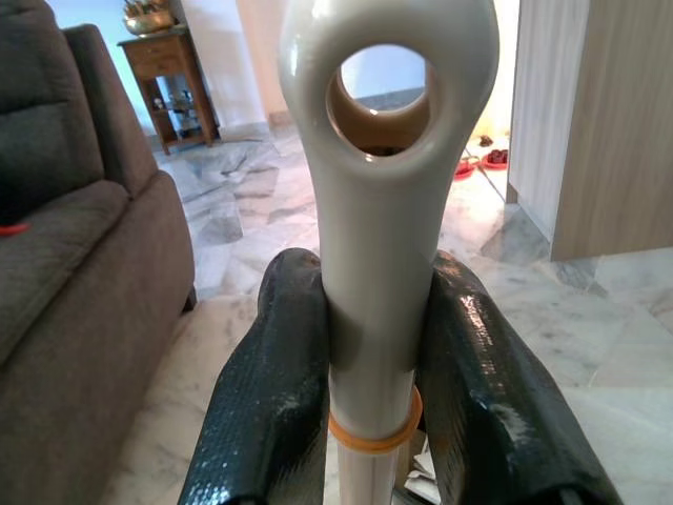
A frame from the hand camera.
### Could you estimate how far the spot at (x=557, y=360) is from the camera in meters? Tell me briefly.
Approximately 0.934 m.

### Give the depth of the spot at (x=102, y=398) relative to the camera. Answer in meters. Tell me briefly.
Roughly 0.797 m from the viewpoint.

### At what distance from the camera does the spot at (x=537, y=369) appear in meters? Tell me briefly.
Its depth is about 0.072 m.

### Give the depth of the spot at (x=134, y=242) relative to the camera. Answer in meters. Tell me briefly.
0.905 m.

